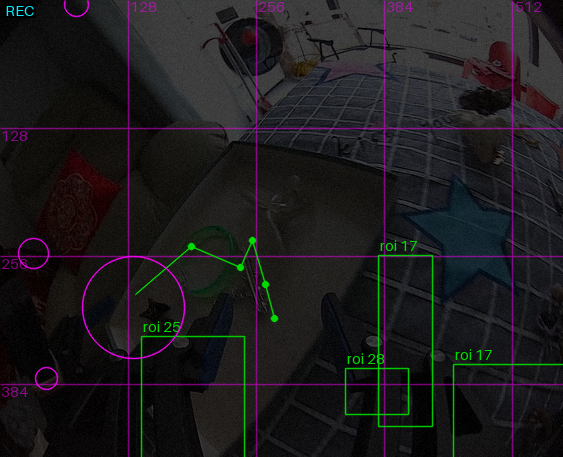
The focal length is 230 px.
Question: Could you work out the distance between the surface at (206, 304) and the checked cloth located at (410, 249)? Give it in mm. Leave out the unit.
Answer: 191

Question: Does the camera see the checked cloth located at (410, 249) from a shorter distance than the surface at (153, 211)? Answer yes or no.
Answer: yes

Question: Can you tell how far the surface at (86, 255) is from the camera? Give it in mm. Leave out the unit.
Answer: 575

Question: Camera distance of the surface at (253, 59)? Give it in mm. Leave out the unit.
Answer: 1359

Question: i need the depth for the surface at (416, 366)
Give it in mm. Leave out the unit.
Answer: 62

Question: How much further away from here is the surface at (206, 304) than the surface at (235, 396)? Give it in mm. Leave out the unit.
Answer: 54

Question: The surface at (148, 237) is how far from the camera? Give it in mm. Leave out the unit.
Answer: 477

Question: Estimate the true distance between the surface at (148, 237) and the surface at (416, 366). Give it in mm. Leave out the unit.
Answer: 558

